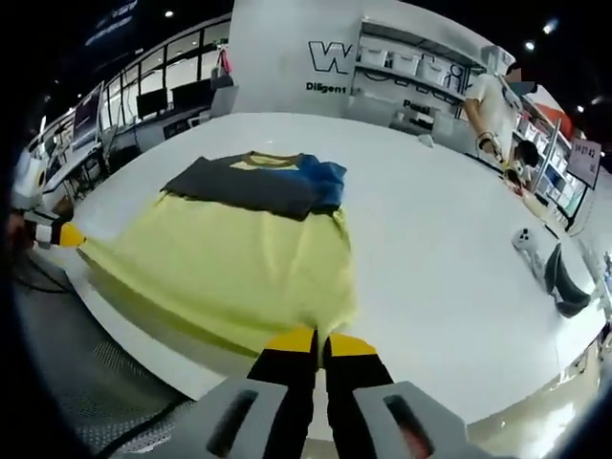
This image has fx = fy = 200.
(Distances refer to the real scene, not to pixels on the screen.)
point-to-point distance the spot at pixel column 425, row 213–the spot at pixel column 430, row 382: 27.6 cm
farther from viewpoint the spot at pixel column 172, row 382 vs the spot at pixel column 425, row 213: the spot at pixel column 425, row 213
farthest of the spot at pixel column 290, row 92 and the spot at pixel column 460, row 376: the spot at pixel column 290, row 92
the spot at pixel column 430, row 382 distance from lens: 12.5 cm
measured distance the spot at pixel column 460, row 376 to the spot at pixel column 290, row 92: 296.2 cm
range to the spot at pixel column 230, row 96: 166.0 cm
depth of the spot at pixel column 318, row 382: 13.2 cm
